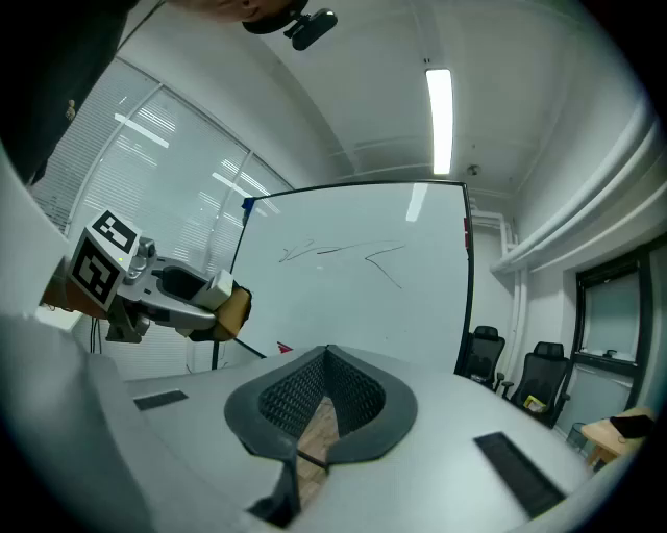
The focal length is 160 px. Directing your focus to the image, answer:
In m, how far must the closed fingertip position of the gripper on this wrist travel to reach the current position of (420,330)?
0.486

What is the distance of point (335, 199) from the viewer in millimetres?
706

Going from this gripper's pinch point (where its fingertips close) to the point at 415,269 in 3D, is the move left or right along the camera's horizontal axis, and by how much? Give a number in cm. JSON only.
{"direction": "right", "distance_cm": 29.2}

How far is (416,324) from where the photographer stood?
0.469 m

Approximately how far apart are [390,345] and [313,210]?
663 millimetres

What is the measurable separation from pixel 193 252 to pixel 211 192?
0.506 m

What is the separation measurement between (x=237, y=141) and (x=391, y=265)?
1625mm

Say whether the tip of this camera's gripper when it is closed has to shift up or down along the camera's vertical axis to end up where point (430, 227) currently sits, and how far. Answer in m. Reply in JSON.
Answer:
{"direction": "up", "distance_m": 0.193}

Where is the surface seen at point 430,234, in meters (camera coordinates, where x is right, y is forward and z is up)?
(0.355, 0.517, 0.111)

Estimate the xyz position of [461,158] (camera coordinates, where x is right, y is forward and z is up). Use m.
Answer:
(1.786, 1.591, 1.495)

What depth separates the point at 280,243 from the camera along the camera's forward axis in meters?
0.774

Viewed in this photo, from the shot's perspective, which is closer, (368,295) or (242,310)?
(242,310)

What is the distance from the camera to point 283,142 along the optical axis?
4.946 feet

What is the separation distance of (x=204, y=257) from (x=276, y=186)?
3.381 ft

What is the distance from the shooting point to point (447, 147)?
115.2 centimetres

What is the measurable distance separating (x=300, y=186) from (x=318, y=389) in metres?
2.158

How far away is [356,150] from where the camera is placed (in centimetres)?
212.2

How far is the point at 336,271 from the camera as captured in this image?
627 mm

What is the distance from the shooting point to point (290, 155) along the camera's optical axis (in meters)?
1.639

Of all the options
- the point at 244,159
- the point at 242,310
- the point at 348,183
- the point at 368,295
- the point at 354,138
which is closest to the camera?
the point at 242,310

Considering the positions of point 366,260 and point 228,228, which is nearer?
point 366,260

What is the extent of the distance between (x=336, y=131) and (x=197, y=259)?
7.588ft

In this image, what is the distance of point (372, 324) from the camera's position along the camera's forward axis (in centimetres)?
52.5

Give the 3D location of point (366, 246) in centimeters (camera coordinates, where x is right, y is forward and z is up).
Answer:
(12.6, 60.2, 7.3)

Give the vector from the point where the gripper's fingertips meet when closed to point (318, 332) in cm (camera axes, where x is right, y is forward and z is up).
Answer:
(-5.4, 48.6, -21.5)

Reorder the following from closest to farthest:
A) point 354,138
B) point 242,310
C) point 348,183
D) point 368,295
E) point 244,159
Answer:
1. point 242,310
2. point 368,295
3. point 348,183
4. point 244,159
5. point 354,138

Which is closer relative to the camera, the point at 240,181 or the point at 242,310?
the point at 242,310
